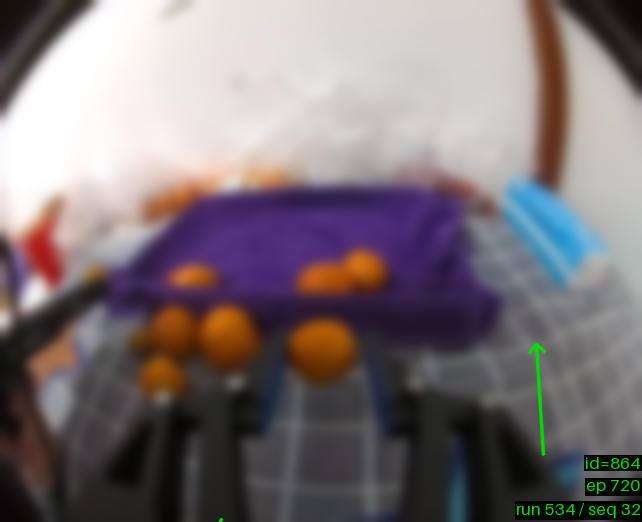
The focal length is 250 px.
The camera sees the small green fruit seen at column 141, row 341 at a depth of 0.153 m.
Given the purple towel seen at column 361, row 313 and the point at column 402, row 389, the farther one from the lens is the purple towel seen at column 361, row 313.
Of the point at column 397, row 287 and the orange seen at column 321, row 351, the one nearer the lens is the orange seen at column 321, row 351.
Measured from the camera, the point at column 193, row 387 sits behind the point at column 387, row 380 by 0.062 m.
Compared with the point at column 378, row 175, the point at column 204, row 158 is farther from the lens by 0.120 m.
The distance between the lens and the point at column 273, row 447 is 0.111 m.
